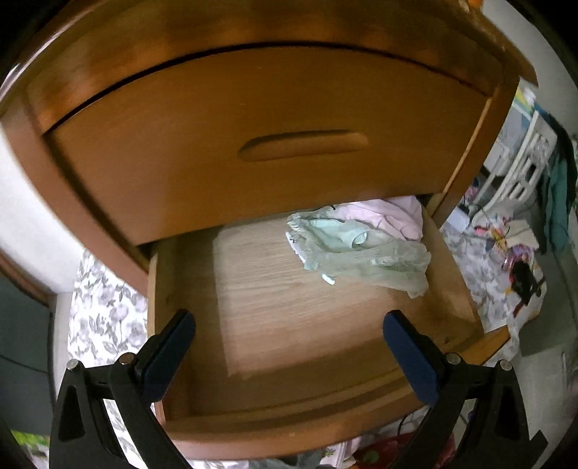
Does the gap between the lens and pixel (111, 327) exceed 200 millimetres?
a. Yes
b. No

a.

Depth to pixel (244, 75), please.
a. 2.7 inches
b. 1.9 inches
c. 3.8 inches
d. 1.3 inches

c.

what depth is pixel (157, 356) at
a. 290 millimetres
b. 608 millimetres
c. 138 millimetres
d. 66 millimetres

d.

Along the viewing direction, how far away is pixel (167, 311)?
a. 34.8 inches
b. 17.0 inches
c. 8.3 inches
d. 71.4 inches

c.

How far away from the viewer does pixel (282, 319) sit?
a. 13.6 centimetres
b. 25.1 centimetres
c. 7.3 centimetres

b.

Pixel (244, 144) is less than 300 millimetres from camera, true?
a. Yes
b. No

a.

